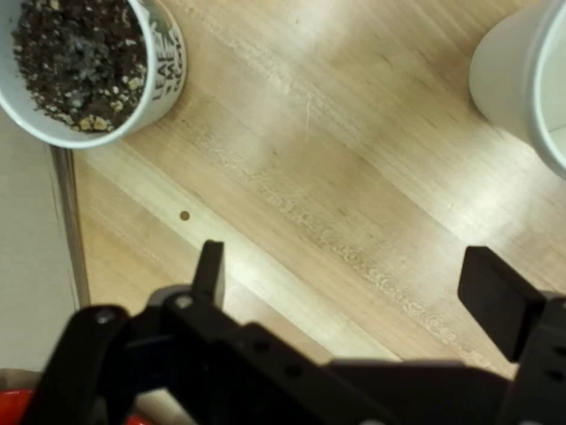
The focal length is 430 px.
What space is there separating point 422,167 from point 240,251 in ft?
0.372

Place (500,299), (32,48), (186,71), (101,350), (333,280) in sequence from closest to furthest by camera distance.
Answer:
(101,350), (500,299), (32,48), (186,71), (333,280)

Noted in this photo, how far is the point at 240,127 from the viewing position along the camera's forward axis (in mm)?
238

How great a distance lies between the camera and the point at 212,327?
101mm

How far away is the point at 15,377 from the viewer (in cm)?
30.7

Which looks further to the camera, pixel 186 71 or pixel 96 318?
pixel 186 71

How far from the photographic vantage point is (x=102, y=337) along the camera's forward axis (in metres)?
0.095

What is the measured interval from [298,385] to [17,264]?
0.252m

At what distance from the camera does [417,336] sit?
263mm

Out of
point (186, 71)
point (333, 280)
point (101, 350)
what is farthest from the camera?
point (333, 280)

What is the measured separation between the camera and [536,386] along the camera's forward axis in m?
0.080

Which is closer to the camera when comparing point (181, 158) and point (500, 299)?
point (500, 299)

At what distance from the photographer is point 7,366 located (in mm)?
292

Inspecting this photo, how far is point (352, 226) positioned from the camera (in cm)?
24.7

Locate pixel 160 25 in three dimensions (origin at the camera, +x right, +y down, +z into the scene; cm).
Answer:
(-5.4, -8.2, 18.8)

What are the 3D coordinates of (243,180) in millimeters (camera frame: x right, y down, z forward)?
(-23, -18, 246)

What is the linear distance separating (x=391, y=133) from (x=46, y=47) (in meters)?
0.176

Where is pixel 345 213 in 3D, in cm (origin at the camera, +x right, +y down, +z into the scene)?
(3.5, 0.0, 24.5)

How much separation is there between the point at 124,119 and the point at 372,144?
0.417 feet

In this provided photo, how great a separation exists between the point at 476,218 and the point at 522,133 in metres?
0.096

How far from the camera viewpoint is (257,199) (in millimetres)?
248

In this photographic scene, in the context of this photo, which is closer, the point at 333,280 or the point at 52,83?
the point at 52,83

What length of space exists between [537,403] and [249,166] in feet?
0.618
